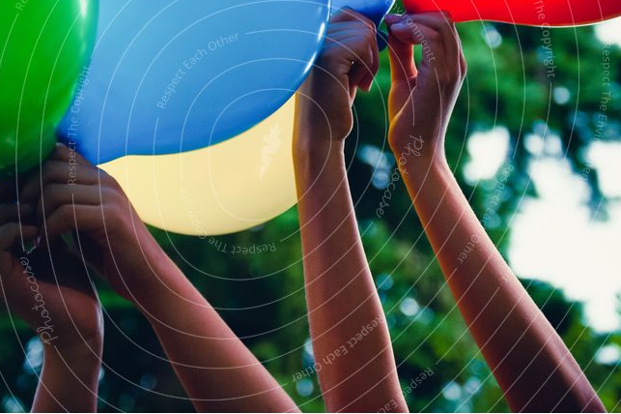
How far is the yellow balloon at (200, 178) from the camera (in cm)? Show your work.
Endpoints: (99, 167), (294, 99)
Real size ≈ 25.8 cm
Size in pixels = √((294 − 99)² + (167 − 99)²) = 207 px
Focal length ≈ 830 px
Distance = focal length × real size / size in pixels = 830 × 25.8 / 207 = 103.4 cm
